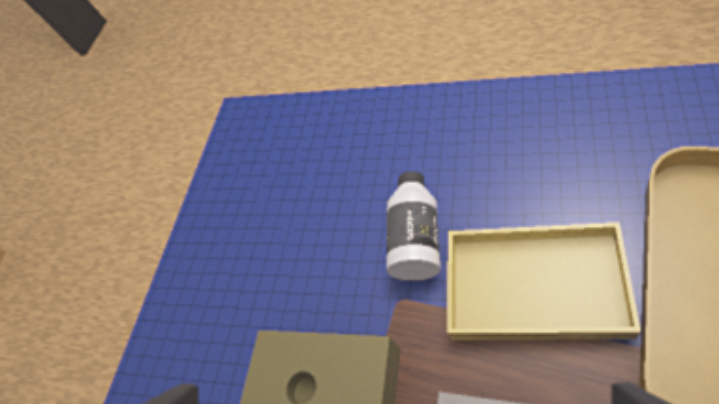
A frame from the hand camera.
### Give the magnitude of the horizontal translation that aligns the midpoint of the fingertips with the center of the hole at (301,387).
185 mm

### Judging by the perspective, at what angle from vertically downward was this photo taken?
35 deg

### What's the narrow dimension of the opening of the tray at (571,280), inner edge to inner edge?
97 mm

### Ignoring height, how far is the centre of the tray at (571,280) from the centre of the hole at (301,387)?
238 mm

